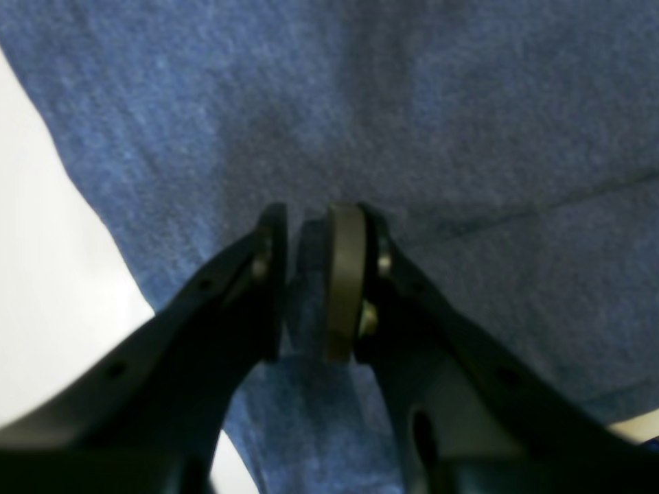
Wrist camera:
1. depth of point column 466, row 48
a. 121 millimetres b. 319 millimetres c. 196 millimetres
a. 121 millimetres
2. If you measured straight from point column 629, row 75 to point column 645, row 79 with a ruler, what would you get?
7 millimetres.
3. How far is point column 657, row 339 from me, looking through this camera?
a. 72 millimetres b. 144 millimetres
b. 144 millimetres
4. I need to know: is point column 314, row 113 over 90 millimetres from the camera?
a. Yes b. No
a. Yes
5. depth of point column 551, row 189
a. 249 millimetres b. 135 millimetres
b. 135 millimetres
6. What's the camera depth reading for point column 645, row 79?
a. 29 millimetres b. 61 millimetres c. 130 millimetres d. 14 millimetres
c. 130 millimetres
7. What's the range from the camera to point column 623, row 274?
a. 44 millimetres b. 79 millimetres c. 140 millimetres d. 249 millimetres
c. 140 millimetres
